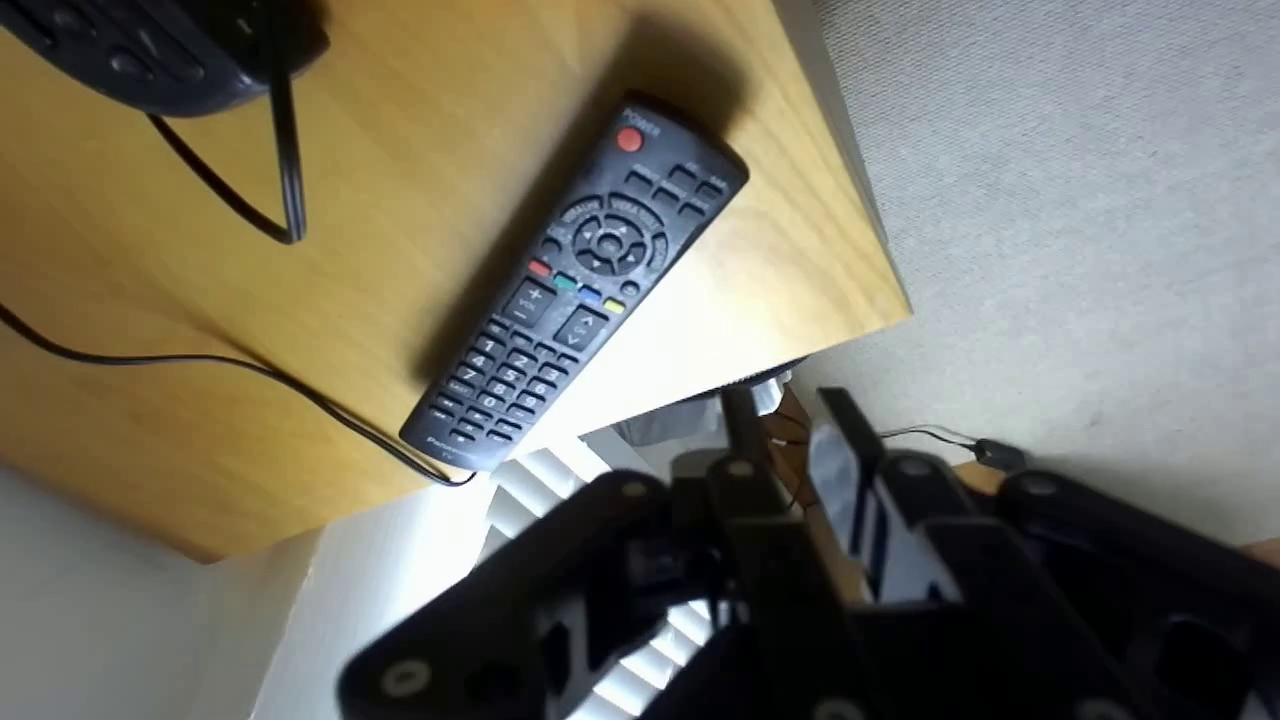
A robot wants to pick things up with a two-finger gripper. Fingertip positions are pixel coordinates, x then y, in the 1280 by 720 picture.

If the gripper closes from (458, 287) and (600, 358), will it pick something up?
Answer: Yes

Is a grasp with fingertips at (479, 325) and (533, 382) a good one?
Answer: No

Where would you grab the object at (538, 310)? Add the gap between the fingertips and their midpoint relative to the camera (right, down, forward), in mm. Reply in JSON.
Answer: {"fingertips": [[470, 262], [621, 340]], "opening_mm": 70, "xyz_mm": [-39, -24, 299]}

